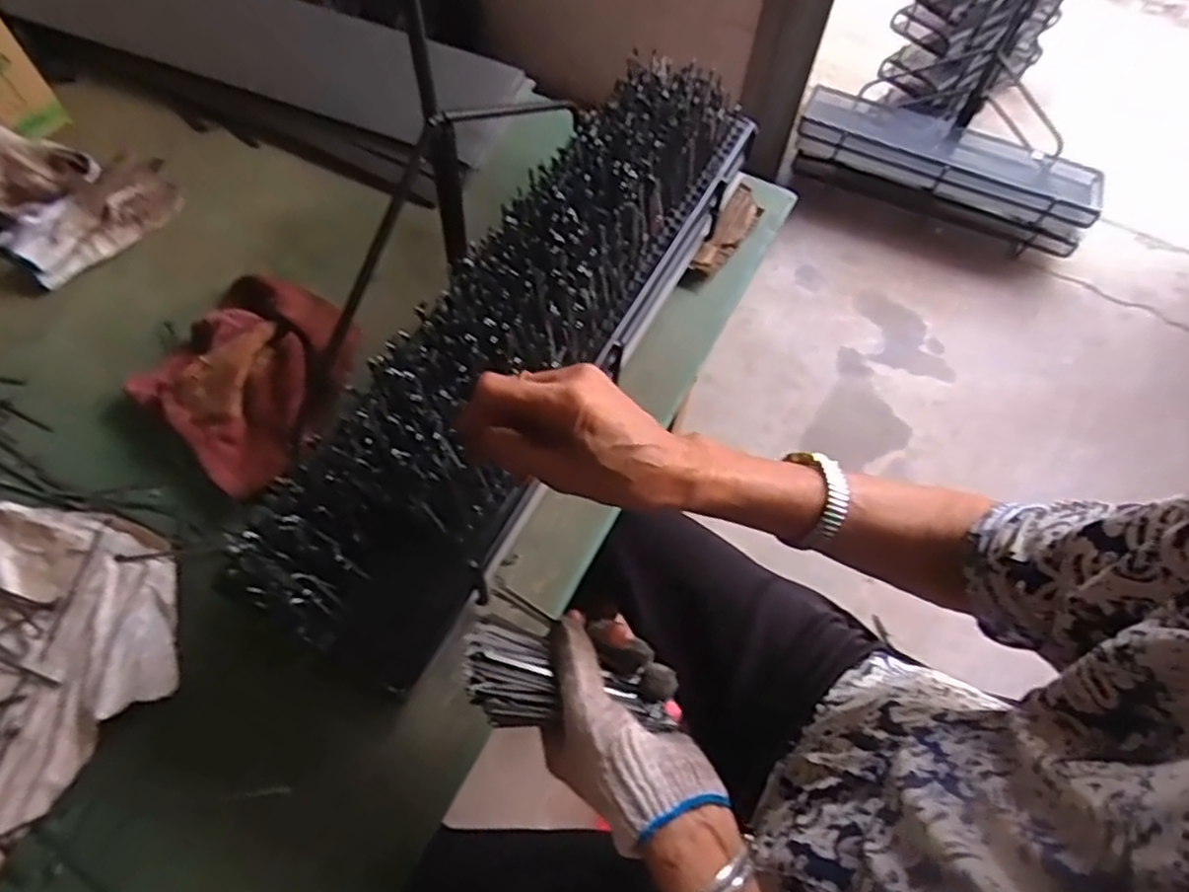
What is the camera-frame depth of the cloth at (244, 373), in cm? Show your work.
Edges: (190, 448), (335, 306)
Actual span parallel to the image plane ≈ 17.6 cm
Span in the image = √((335 − 190)² + (448 − 306)²) = 203 px
Focal length ≈ 710 px
Depth = focal length × actual span / span in the image = 710 × 17.6 / 203 = 61.6 cm
